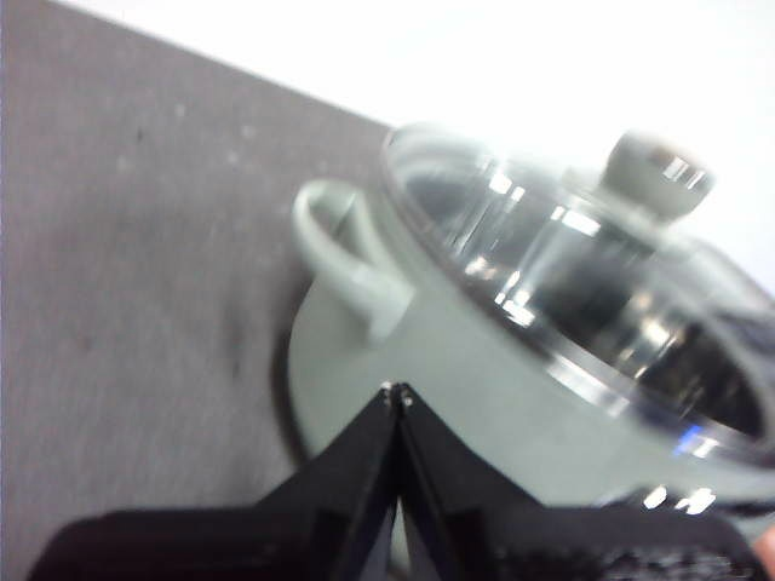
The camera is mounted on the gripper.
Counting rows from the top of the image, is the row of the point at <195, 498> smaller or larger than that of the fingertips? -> Larger
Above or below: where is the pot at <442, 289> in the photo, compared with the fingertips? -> Above
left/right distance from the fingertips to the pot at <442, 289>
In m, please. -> Right 0.016 m
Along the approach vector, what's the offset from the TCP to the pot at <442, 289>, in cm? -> 6.6 cm
